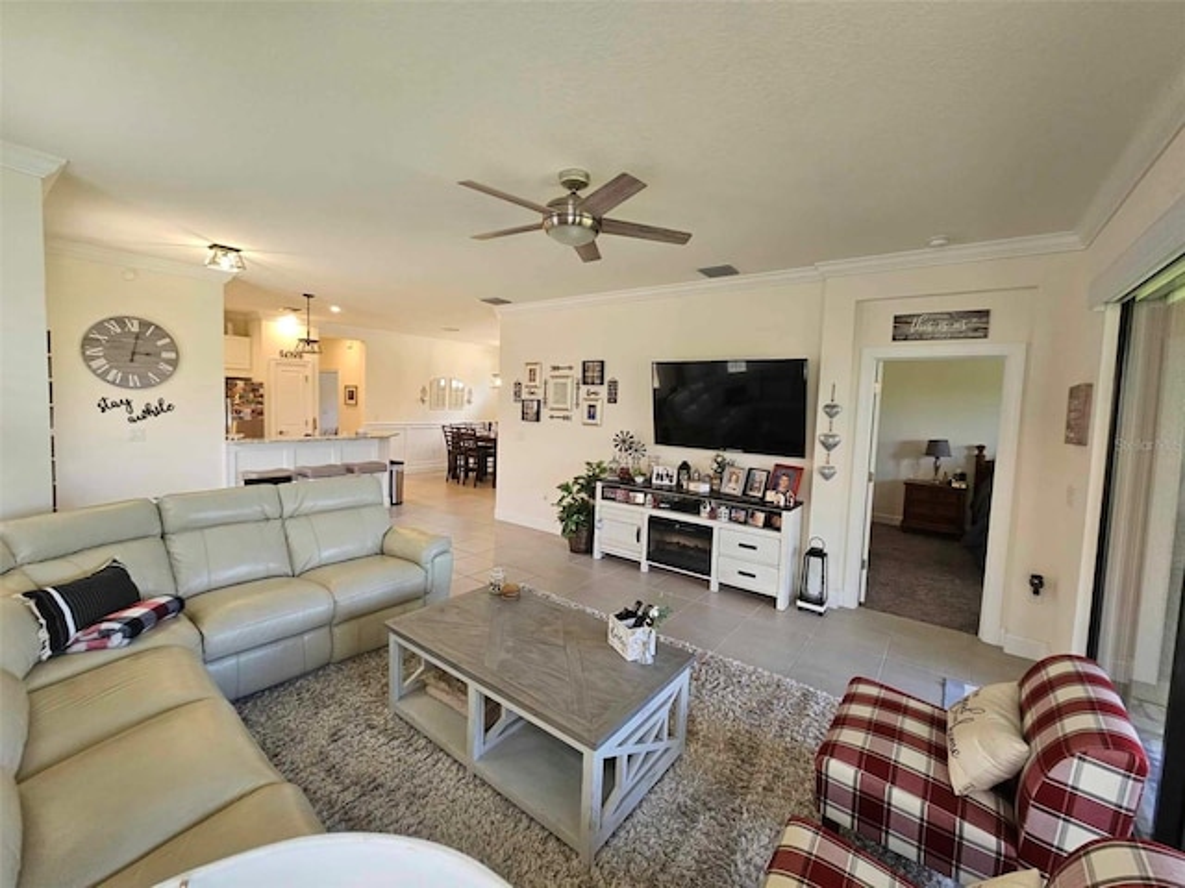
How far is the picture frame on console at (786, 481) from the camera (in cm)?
412.7
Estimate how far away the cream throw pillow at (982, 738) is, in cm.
152.2
